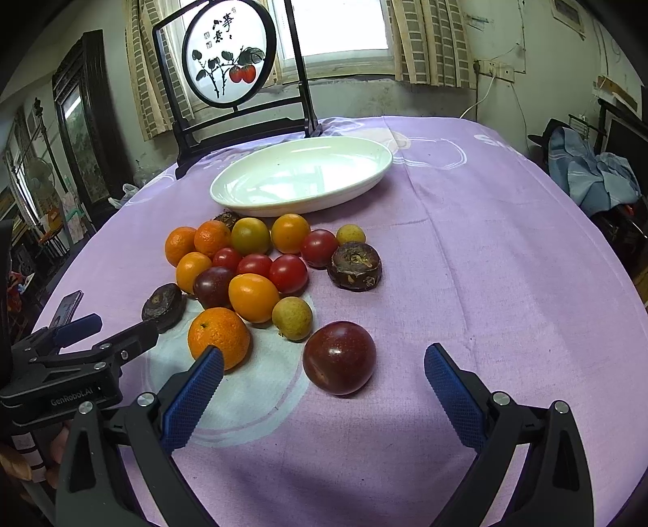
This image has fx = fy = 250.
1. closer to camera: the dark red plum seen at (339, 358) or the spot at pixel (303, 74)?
dark red plum seen at (339, 358)
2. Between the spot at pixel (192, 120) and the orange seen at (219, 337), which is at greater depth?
spot at pixel (192, 120)
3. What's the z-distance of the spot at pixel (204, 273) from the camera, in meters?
0.185
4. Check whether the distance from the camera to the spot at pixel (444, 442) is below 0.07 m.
no
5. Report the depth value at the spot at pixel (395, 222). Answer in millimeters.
246
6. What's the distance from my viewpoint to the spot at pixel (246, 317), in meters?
0.170
